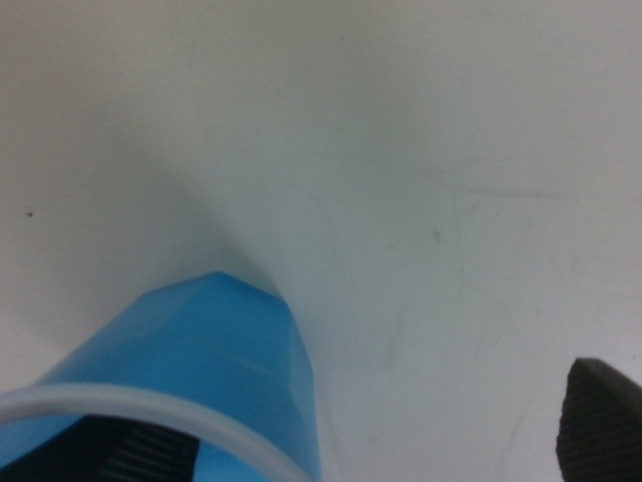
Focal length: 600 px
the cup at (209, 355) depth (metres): 0.13
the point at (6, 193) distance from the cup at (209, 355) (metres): 0.07
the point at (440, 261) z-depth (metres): 0.16
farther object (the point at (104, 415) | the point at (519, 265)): point at (519, 265)
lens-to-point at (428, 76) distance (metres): 0.14
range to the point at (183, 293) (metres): 0.15
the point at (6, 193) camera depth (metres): 0.15
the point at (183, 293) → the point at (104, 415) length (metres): 0.06
